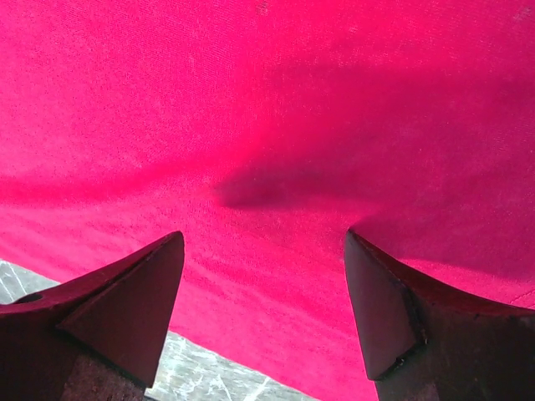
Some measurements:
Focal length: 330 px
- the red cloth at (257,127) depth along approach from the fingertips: 0.023 m
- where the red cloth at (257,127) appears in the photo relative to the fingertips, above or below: above
